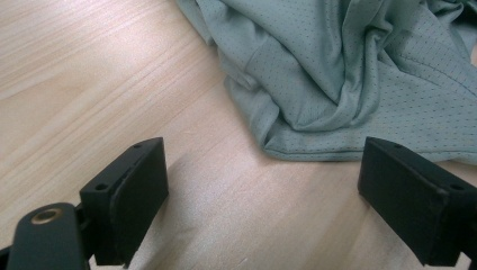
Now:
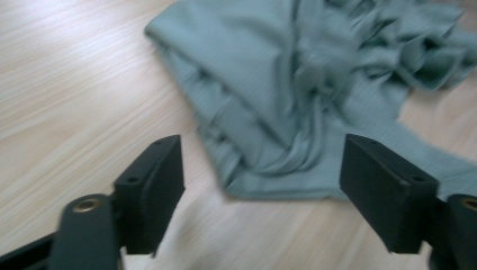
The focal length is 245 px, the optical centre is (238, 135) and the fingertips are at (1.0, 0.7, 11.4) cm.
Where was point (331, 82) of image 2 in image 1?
[391, 16]
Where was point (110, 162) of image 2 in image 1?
[128, 120]
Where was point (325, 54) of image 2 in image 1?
out of view
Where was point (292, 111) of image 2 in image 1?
[339, 56]
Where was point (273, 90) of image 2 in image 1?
[317, 30]
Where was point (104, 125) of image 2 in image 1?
[118, 79]
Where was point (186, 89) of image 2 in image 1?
[211, 33]
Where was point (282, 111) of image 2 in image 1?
[328, 57]
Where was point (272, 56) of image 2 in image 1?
out of view
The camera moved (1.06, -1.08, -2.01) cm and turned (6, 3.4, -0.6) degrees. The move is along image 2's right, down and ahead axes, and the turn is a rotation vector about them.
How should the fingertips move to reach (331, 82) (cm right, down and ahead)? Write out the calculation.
In image 1: (391, 16)
Lens distortion: small
With the camera's turn undone = (391, 16) rotated by (-6, -3.4, 0.6) degrees = (367, 51)
Disparity in x = 367 - 331 = 36 px
Pixels from centre = 367 - 238 = 129 px
Depth = (focal length * move right - pixels from centre * move ahead) / disparity = (245 * 1.06 - 129 * (-2.01)) / 36 = (259.7 - (-259.29)) / 36 = 518.99 / 36 = 14.4 cm
Right of the camera = (x - centre x) * depth / focal length = (331 - 238) * 14.4 / 245 = 5.5 cm
Down from the camera = (y - centre y) * depth / focal length = (82 - 135) * 14.4 / 245 = -3.1 cm
Offset = (right, down, depth) - fingertips = (5.5, -3.1, 14.4) - (1.0, 0.7, 11.4) = (4.5, -3.8, 3.0) cm
If I closed now, would that point be between the fingertips? no
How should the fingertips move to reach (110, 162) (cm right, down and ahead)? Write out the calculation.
In image 1: (128, 120)
Lens distortion: small
With the camera's turn undone = (128, 120) rotated by (-6, -3.4, 0.6) degrees = (110, 144)
Disparity in y = 144 - 162 = -18 px
Pixels from centre = 144 - 135 = 9 px
Depth = (focal length * move down - pixels from centre * move ahead) / disparity = (245 * (-1.08) - 9 * (-2.01)) / (-18) = (-264.6 - (-18.09)) / (-18) = -246.51 / (-18) = 13.7 cm
Right of the camera = (x - centre x) * depth / focal length = (110 - 238) * 13.7 / 245 = -7.2 cm
Down from the camera = (y - centre y) * depth / focal length = (162 - 135) * 13.7 / 245 = 1.5 cm
Offset = (right, down, depth) - fingertips = (-7.2, 1.5, 13.7) - (1.0, 0.7, 11.4) = (-8.2, 0.8, 2.3) cm
If I closed now, would that point be between the fingertips? no
